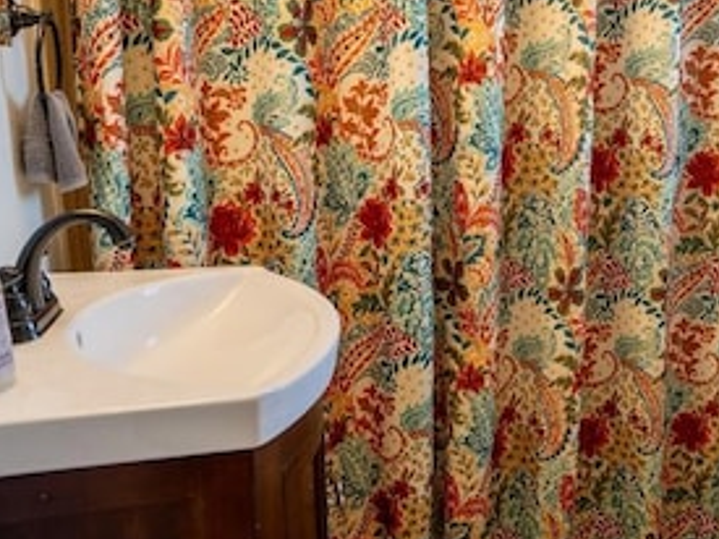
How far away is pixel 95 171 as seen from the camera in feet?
4.98

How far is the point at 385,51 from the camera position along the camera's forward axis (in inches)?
59.5

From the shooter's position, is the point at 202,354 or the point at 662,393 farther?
the point at 662,393

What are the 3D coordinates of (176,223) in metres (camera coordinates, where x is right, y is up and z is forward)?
(-0.33, 0.09, 1.52)

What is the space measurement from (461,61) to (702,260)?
0.78 m

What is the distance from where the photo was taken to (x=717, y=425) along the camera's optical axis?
5.75ft

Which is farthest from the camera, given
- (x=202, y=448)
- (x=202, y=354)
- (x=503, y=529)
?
(x=503, y=529)

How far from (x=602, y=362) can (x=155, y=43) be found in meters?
1.22

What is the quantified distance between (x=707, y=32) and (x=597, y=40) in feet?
0.90

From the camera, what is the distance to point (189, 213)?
153 cm

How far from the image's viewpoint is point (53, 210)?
1.63 m

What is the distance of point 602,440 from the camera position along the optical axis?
1.83 meters

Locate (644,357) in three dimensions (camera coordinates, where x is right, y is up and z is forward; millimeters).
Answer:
(708, -220, 1702)

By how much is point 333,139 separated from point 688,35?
34.2 inches

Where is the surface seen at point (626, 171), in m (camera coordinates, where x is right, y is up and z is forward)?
(0.64, 0.23, 1.64)

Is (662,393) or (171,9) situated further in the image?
(662,393)

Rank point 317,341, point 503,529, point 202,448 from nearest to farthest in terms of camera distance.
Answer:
point 202,448 → point 317,341 → point 503,529

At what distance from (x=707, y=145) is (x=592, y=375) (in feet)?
2.13

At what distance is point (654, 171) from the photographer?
159 centimetres

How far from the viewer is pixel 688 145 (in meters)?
1.65

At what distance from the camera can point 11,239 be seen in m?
1.37

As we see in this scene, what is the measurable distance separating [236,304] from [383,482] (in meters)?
0.63

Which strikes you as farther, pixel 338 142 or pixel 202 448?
pixel 338 142
